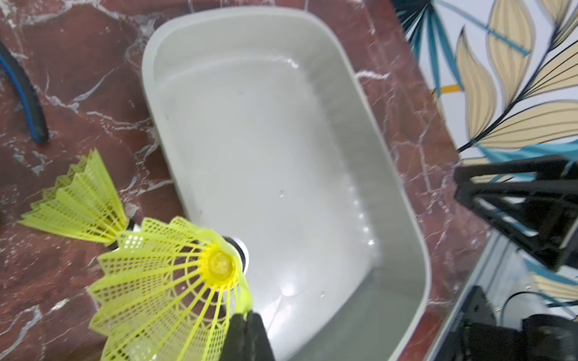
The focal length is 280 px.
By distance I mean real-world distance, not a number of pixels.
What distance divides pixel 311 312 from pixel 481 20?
597 mm

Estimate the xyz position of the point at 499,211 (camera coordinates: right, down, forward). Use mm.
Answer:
(196, 27, 303)

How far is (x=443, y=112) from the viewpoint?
687 mm

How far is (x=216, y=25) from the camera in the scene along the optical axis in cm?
25.2

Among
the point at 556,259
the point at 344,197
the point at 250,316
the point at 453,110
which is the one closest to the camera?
the point at 250,316

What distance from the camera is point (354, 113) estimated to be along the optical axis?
1.214ft

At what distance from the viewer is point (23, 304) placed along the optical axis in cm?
17.1

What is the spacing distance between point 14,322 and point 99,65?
0.201 metres

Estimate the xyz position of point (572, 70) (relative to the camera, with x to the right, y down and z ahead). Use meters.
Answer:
(0.461, -0.173, 0.538)

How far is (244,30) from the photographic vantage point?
290 mm

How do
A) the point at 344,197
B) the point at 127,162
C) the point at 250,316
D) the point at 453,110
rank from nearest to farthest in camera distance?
the point at 250,316 → the point at 127,162 → the point at 344,197 → the point at 453,110

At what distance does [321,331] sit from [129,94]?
0.309m

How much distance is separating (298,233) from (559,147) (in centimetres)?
55.3

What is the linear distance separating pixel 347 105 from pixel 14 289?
1.210 ft

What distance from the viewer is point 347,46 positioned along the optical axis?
0.478 meters

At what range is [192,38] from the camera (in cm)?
24.4

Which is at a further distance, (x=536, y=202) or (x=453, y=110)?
(x=453, y=110)

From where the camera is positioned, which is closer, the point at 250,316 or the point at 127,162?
the point at 250,316

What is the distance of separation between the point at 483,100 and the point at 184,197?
0.658 m

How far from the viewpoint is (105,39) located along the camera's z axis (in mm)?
235

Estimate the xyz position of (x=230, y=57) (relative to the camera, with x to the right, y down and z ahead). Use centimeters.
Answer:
(-7.0, -13.4, 31.2)

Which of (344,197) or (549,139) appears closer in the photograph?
(344,197)

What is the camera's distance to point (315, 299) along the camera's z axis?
0.329 meters
